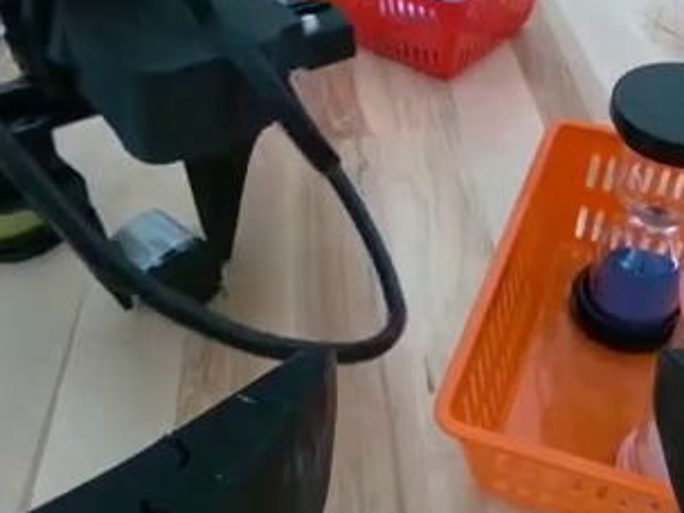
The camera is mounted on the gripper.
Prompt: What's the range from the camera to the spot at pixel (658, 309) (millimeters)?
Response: 258

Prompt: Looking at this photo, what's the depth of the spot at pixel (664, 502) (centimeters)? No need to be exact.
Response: 18

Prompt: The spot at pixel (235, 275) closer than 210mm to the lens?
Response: no

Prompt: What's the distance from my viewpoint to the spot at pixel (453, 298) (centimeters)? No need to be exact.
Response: 30

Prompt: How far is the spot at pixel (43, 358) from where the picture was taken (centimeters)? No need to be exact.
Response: 30

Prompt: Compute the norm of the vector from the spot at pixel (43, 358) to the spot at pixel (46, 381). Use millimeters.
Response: 12

